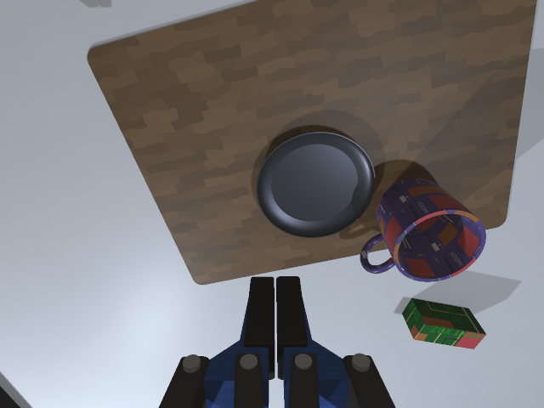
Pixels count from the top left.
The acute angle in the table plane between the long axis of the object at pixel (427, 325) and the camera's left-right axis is 14°.
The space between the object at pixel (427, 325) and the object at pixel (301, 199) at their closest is 19 cm.
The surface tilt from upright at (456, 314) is 0°.
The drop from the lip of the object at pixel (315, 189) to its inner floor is 1 cm.
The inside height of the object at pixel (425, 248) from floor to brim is 8 cm.
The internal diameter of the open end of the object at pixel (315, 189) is 14 cm.
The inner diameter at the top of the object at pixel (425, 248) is 9 cm.
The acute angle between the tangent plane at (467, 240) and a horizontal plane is 88°.
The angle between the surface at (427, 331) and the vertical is 90°.
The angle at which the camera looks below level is 60°.
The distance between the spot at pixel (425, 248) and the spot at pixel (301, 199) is 17 cm.
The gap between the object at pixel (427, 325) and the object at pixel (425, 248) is 12 cm.
